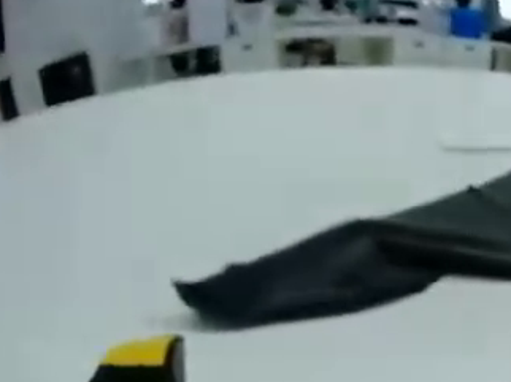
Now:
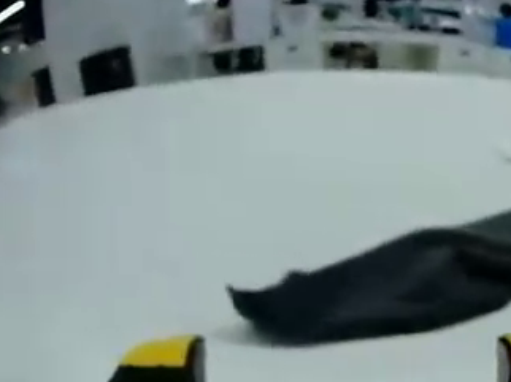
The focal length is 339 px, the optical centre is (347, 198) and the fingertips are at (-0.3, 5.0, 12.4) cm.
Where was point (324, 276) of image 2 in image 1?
[260, 267]
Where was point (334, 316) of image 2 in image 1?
[267, 302]
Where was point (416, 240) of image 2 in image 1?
[344, 230]
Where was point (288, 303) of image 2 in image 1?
[226, 292]
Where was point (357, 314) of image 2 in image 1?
[289, 300]
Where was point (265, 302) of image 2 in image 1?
[206, 292]
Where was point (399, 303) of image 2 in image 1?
[327, 288]
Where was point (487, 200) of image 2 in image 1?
[421, 189]
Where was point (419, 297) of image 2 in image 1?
[344, 282]
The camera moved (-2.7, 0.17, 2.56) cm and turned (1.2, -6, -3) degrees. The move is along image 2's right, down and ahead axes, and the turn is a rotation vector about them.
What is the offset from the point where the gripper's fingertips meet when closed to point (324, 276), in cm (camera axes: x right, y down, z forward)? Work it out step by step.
In image 1: (260, 267)
Lens distortion: too large to triangulate
Estimated depth ~ 21.7 cm
Right of the camera = (x - centre x) * depth / focal length = (324 - 347) * 21.7 / 339 = -1.5 cm
Down from the camera = (y - centre y) * depth / focal length = (276 - 198) * 21.7 / 339 = 5.0 cm
From the fingertips = (right, down, depth) - fingertips = (-1.5, 5.0, 21.7) - (-0.3, 5.0, 12.4) = (-1.2, 0.0, 9.3) cm
If I closed now, would that point be between the fingertips? no
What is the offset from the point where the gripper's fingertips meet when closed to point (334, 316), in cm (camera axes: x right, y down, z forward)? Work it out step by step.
In image 1: (267, 302)
Lens distortion: too large to triangulate
Estimated depth ~ 19.6 cm
Right of the camera ~ -0.8 cm
Down from the camera ~ 7.1 cm
From the fingertips = (right, down, depth) - fingertips = (-0.8, 7.1, 19.6) - (-0.3, 5.0, 12.4) = (-0.5, 2.1, 7.2) cm
If I closed now, would that point be between the fingertips? no
